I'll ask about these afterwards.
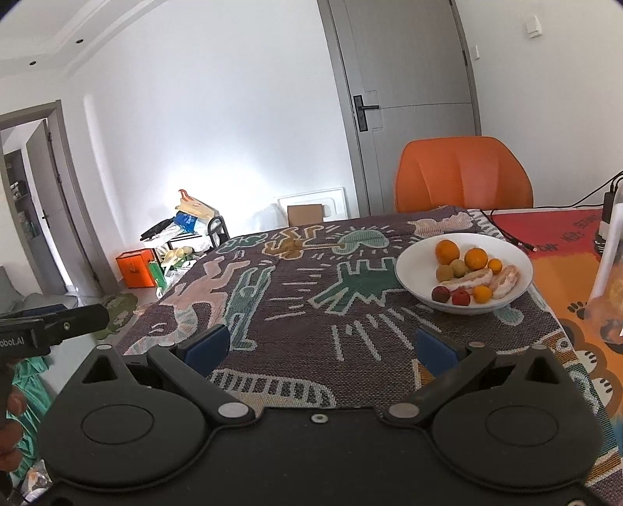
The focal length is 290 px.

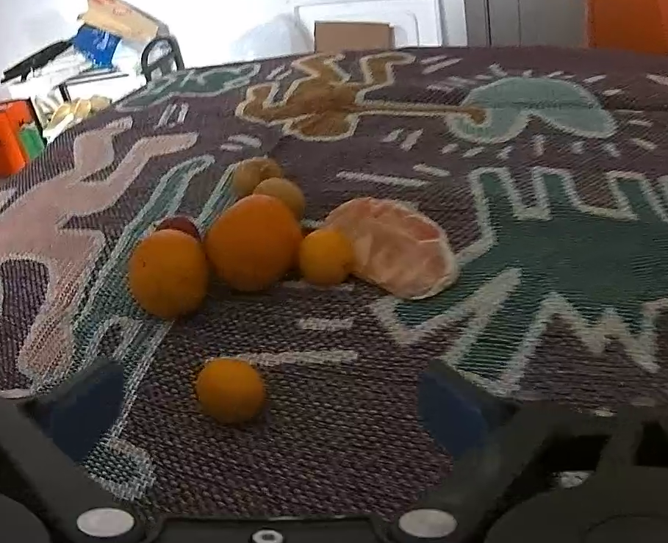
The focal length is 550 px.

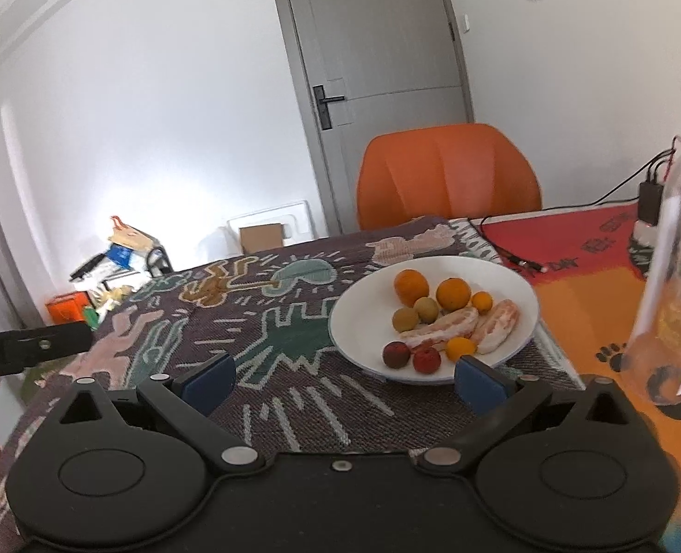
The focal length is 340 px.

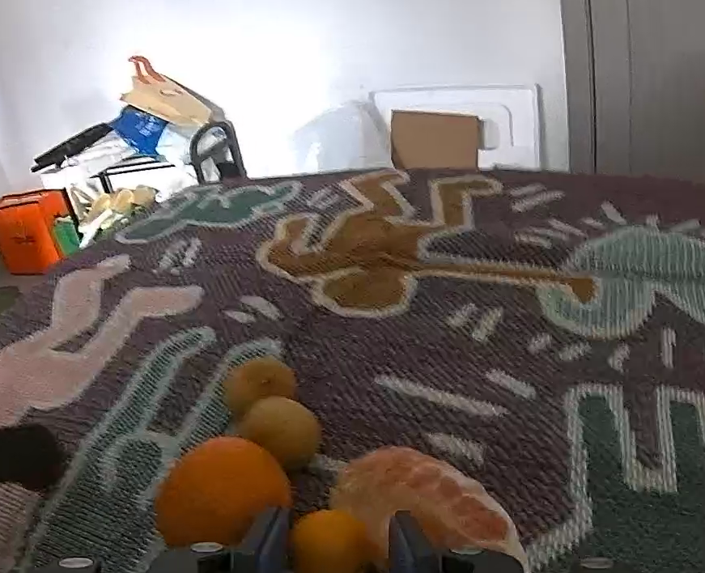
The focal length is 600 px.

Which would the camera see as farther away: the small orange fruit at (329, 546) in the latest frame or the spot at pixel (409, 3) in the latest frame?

The spot at pixel (409, 3) in the latest frame.

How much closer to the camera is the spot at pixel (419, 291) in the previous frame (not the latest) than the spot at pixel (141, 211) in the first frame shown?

1.85 metres.

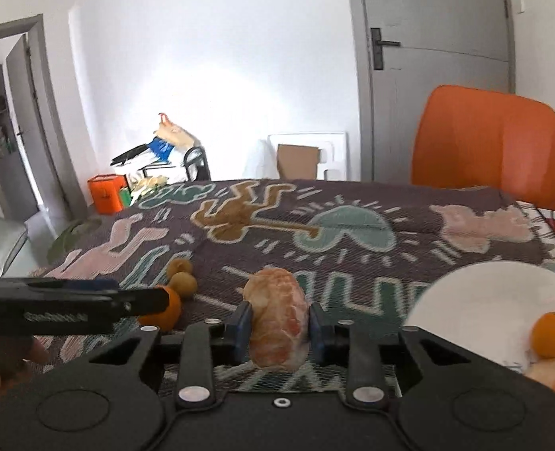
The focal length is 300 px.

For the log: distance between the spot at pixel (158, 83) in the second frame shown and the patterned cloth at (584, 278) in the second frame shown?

Roughly 0.46 metres.

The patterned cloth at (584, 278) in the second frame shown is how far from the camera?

Roughly 0.22 metres.

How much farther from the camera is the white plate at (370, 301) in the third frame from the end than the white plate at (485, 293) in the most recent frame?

0.19 metres.

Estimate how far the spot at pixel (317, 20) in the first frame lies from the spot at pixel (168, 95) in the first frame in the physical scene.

Roughly 1.22 metres.

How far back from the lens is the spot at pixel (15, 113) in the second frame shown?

Roughly 2.04 metres.

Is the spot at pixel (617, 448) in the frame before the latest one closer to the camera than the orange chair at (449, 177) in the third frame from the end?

Yes.

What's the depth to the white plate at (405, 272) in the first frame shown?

Roughly 0.41 metres.

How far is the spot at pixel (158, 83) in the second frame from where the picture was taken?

Roughly 0.52 metres.

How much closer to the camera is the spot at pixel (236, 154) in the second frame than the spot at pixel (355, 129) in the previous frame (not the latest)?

1.21 metres.

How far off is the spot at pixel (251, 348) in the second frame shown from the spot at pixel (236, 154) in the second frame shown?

Roughly 0.17 metres.

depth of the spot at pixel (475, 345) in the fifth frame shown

Roughly 0.17 metres.

